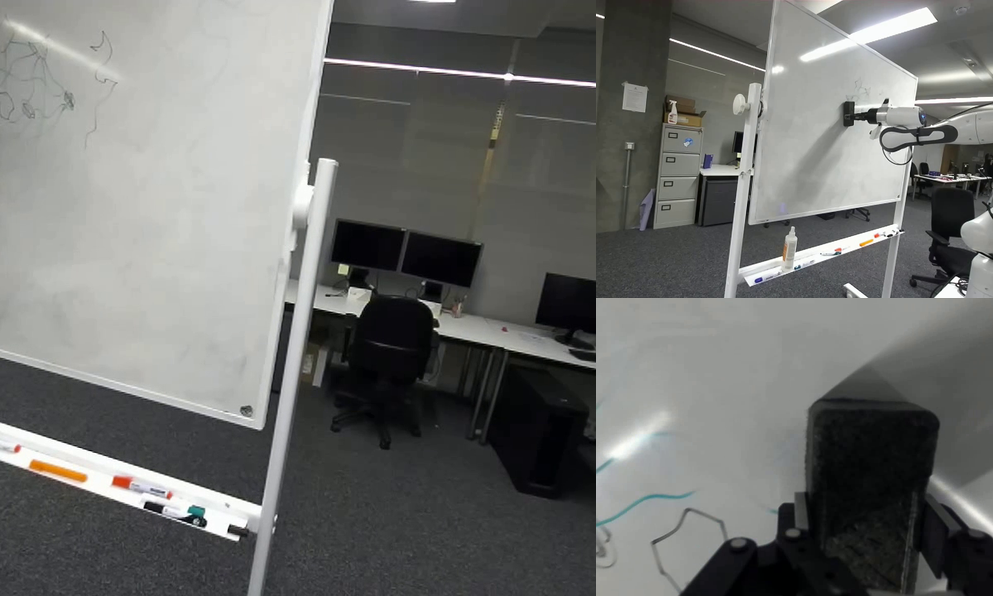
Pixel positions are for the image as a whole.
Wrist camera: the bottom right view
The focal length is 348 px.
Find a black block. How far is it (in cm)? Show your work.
Location: (872, 463)
Edge pixels: (807, 483), (923, 499)
Size in the image = √((923 - 807)² + (499 - 483)²) = 117 px
Real size ≈ 4.8 cm
Distance from the camera = focal length × real size / size in the image = 348 × 4.8 / 117 = 14.3 cm
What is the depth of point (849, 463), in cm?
13.7
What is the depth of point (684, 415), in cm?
15.3
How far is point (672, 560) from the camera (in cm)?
18.0
